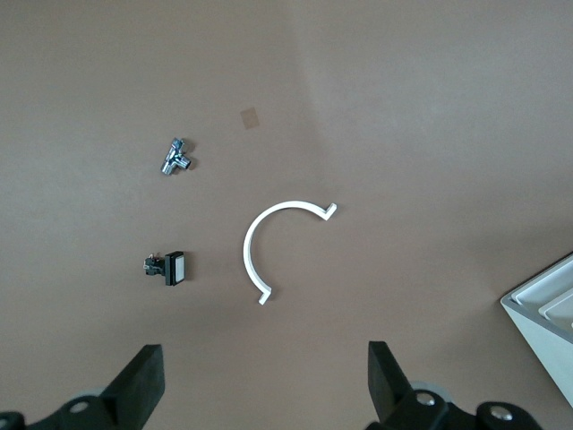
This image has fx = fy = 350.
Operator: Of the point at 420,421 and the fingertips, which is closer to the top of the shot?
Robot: The fingertips.
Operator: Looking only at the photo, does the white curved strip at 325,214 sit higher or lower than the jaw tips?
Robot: Higher.
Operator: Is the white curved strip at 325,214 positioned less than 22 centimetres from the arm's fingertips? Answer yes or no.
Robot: No.
